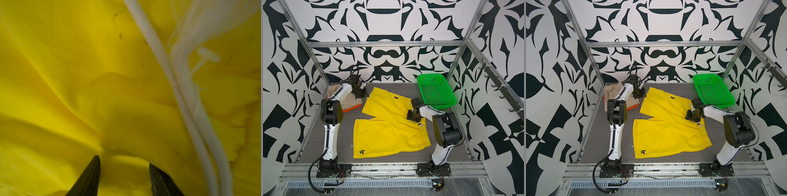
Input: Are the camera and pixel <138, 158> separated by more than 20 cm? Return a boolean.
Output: false
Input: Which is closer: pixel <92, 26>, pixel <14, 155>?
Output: pixel <92, 26>
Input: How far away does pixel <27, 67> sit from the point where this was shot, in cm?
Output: 7.9 cm
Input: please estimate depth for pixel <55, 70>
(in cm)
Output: 7.3 cm
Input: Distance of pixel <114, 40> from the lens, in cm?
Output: 7.1 cm
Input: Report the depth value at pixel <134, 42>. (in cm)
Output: 7.1 cm
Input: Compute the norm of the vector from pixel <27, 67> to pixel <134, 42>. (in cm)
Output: 8.2 cm
